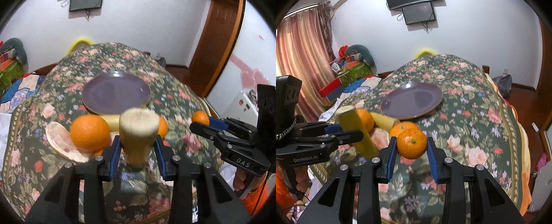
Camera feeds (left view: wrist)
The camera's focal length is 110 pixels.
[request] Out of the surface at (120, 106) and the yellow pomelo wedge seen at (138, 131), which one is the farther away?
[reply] the surface at (120, 106)
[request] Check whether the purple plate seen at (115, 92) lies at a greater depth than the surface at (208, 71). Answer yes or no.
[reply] no
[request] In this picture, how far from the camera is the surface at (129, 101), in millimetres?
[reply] ~280 millimetres
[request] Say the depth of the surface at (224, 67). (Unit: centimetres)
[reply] ~87.9 centimetres
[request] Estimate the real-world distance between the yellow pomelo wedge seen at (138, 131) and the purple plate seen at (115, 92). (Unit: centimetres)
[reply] ~23.7 centimetres
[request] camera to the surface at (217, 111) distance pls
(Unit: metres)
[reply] ~1.115 metres
